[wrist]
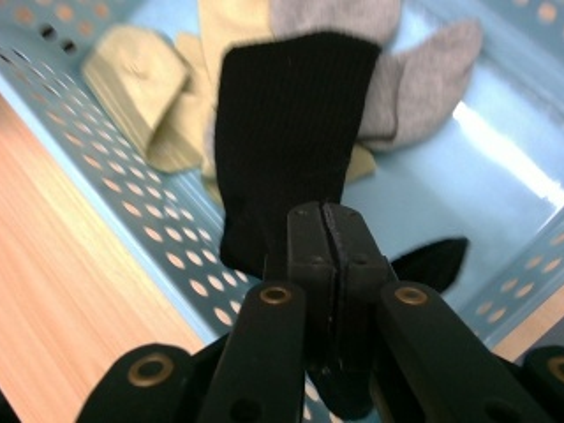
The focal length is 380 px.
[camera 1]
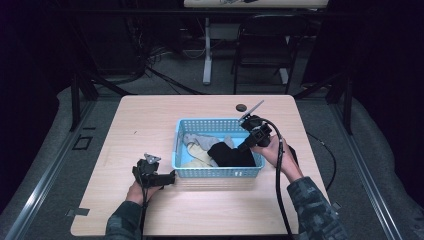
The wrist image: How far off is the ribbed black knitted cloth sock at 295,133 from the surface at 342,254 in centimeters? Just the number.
10.8
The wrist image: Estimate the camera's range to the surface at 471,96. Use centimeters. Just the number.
20.0
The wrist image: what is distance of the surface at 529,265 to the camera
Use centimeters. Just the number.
17.0
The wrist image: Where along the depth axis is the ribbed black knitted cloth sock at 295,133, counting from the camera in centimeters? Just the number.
18.0
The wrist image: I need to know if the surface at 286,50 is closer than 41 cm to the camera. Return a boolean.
true
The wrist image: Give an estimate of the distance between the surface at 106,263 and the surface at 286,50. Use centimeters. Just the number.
16.9
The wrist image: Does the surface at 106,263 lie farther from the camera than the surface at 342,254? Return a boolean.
true
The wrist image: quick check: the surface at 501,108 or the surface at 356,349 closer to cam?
surface at 356,349
